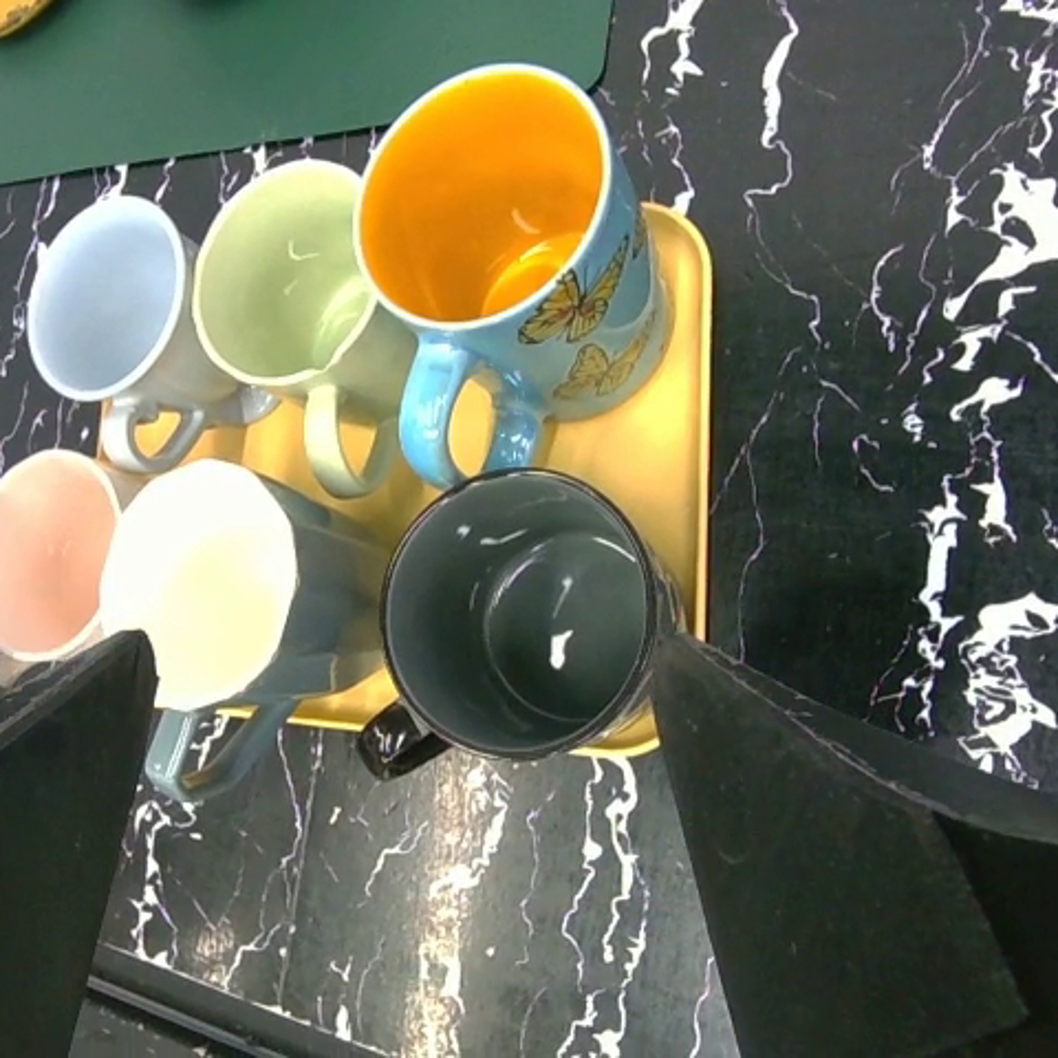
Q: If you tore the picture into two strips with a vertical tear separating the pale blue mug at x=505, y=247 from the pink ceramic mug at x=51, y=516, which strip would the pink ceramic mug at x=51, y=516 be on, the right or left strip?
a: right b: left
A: b
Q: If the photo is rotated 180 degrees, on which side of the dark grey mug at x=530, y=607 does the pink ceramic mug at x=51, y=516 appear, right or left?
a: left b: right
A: b
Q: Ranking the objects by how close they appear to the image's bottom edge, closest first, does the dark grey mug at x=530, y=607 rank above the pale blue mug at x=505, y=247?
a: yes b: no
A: a
